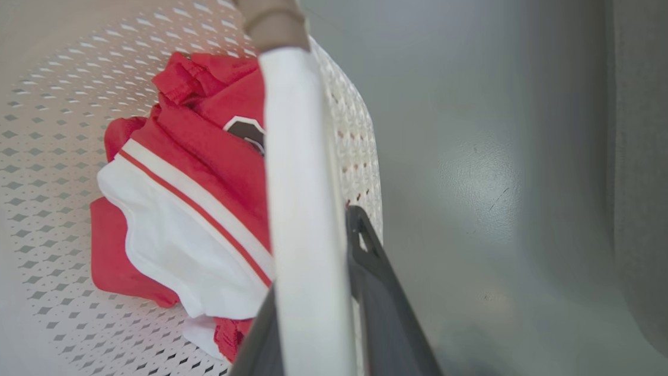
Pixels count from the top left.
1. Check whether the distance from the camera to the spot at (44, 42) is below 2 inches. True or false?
false
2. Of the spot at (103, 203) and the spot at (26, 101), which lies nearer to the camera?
spot at (26, 101)
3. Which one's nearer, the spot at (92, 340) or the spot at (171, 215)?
spot at (171, 215)
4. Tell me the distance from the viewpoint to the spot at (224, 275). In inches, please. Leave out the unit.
5.9
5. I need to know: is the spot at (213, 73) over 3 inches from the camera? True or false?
true
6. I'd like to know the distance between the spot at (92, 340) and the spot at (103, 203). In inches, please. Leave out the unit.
4.1
